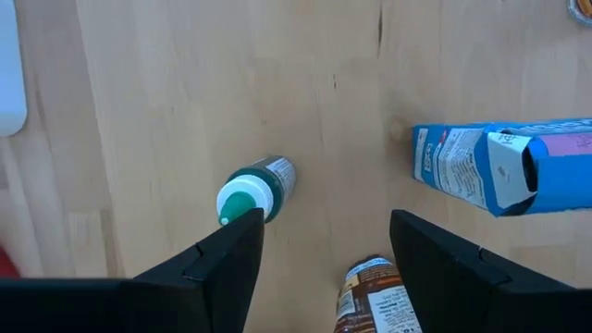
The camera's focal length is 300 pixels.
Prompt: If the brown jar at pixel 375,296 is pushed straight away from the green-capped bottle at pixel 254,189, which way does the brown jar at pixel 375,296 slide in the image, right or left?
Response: right

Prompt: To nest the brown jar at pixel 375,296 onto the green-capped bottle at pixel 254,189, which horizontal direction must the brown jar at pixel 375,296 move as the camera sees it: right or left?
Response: left

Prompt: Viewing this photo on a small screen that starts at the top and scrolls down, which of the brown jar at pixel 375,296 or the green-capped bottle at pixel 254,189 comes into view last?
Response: the brown jar

